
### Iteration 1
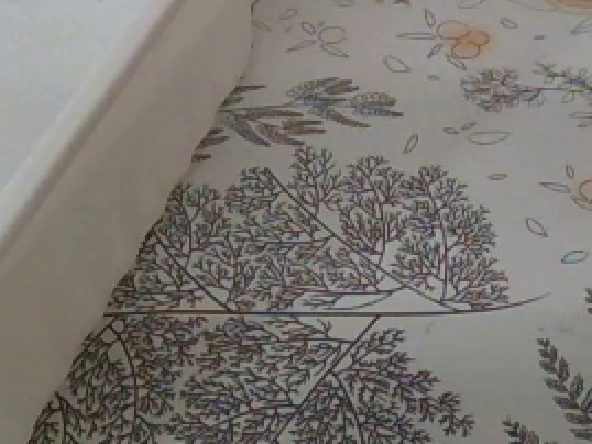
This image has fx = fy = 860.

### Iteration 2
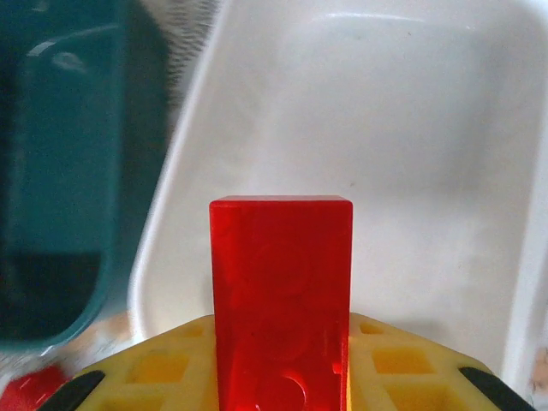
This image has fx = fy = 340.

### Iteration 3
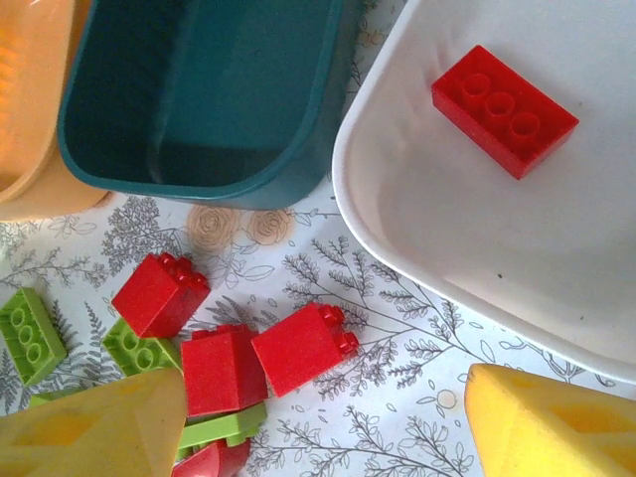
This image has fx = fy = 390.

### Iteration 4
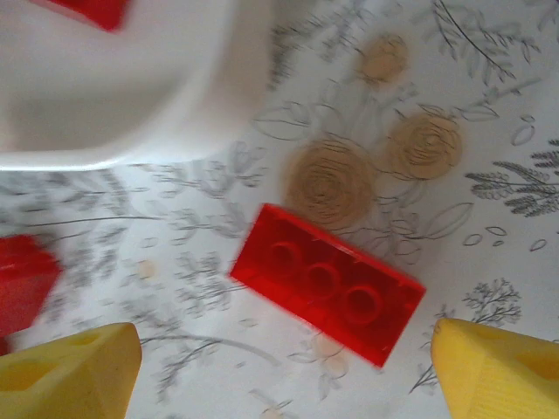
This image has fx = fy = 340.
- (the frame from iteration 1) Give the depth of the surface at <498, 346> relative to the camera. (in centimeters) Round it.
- 19 centimeters.

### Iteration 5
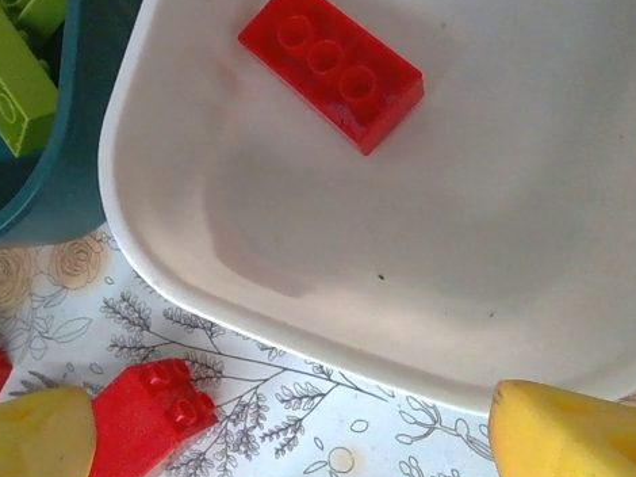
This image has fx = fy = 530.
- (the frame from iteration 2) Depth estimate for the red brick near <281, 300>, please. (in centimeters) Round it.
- 7 centimeters.
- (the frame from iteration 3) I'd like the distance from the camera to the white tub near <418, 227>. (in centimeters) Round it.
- 21 centimeters.

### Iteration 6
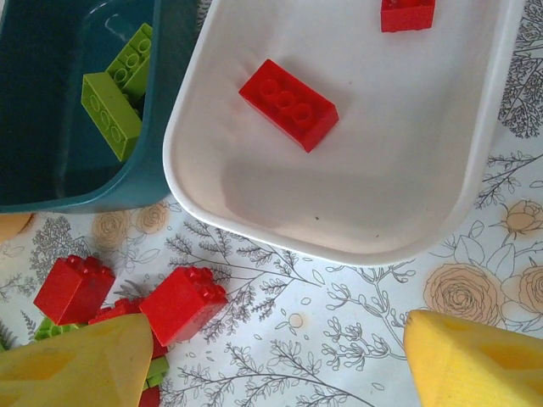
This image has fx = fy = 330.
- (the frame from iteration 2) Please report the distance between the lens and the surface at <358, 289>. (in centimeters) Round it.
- 19 centimeters.
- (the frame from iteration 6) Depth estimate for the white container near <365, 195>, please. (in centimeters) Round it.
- 21 centimeters.
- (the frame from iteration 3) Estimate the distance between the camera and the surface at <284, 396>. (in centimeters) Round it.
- 22 centimeters.
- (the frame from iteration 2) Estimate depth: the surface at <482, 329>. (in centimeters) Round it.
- 17 centimeters.
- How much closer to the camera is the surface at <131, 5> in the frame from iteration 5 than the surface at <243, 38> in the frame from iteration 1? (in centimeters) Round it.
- 3 centimeters.
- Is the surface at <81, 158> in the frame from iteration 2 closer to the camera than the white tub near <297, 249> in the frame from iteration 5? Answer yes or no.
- No.
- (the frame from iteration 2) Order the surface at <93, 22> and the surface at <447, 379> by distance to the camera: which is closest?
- The surface at <447, 379>.
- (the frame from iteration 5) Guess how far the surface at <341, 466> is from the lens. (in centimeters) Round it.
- 19 centimeters.
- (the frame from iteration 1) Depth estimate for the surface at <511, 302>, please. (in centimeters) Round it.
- 20 centimeters.
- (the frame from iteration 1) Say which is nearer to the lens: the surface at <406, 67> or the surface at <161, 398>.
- The surface at <161, 398>.
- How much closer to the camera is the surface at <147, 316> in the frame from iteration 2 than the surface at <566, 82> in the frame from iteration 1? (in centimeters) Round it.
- 8 centimeters.
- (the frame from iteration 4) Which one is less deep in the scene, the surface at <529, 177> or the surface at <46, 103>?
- The surface at <529, 177>.
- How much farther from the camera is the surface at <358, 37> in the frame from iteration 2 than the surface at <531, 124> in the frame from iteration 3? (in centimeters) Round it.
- 3 centimeters.
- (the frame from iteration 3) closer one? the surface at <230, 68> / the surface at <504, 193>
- The surface at <504, 193>.
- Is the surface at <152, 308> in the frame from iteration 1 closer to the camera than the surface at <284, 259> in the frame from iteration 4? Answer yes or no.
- No.
